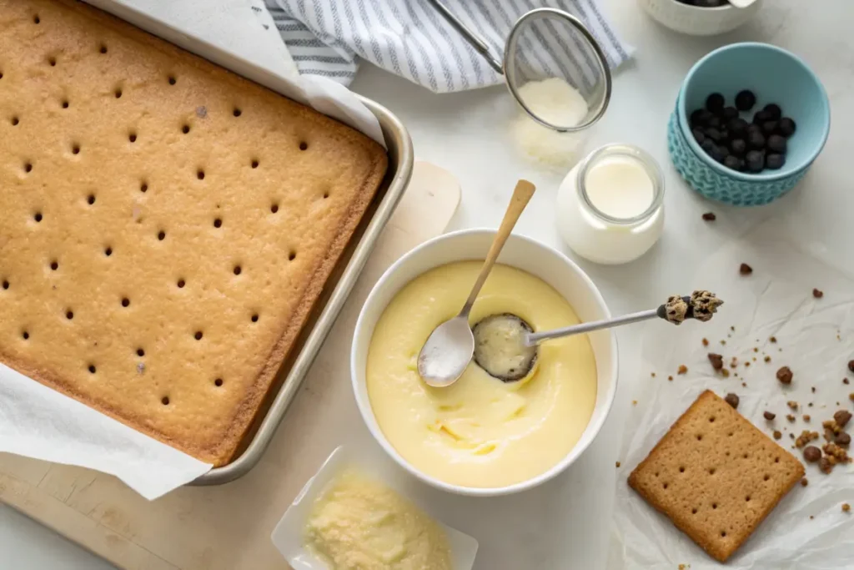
To grasp the teal ceramic bowl at <767, 87>, the gripper must open about 0.089 m.
Measured end to end, the spoon with pudding at <523, 342> is approximately 0.137 m.
From the image, the width of the white ceramic bowl at <514, 257> is estimated at 0.139 m.
